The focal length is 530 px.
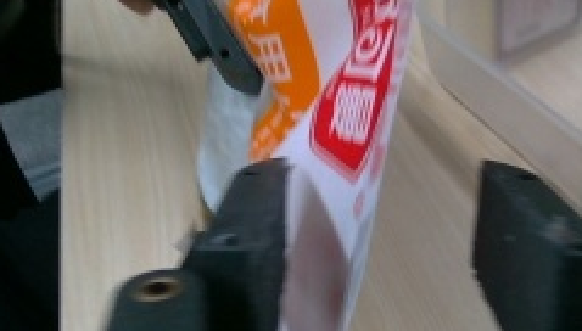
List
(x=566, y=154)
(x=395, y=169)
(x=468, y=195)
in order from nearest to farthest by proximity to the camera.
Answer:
(x=566, y=154)
(x=468, y=195)
(x=395, y=169)

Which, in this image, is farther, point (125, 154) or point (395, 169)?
point (125, 154)

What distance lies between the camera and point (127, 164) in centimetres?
32.3

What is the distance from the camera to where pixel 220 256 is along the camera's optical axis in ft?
0.241

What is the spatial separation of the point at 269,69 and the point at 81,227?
0.610 feet

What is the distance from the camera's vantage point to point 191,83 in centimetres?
36.2

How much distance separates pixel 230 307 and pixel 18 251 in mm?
363

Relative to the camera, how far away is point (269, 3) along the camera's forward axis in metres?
0.148

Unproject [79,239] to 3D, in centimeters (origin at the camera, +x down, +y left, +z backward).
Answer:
(4.0, 11.3, -29.2)

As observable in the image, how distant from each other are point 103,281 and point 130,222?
3.5cm

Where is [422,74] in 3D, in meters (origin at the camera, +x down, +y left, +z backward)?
(-0.054, -0.079, -0.310)

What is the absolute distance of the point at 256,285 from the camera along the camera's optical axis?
74 millimetres

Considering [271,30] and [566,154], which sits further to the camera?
[566,154]

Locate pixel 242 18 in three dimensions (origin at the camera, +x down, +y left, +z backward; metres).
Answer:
(-0.045, 0.015, -0.163)

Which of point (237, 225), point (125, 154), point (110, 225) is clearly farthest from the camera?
point (125, 154)

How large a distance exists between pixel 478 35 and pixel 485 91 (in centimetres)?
5.6

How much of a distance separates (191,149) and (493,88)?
17.4cm

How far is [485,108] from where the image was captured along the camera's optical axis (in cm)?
25.5

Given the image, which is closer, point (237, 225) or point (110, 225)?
point (237, 225)

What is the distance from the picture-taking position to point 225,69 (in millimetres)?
175

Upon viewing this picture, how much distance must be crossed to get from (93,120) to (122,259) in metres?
0.125

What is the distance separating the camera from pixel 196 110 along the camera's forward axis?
34.1 cm

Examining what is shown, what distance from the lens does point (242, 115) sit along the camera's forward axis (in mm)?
186
